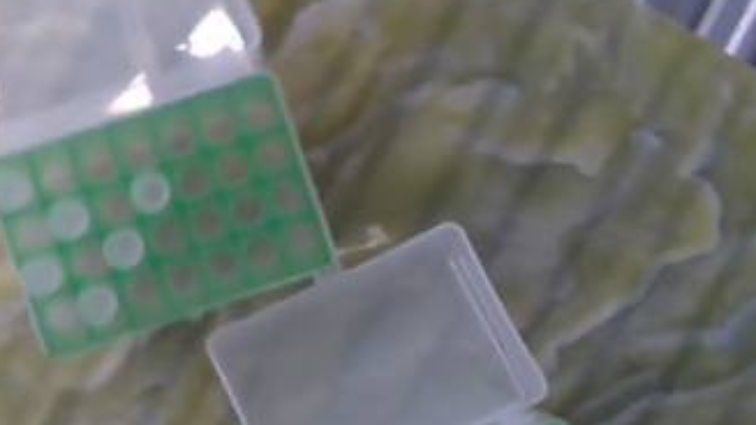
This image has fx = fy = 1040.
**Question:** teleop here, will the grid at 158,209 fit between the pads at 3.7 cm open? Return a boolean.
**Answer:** false

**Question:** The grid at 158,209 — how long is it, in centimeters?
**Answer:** 12.1

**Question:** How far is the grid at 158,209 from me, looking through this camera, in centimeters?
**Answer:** 40.8

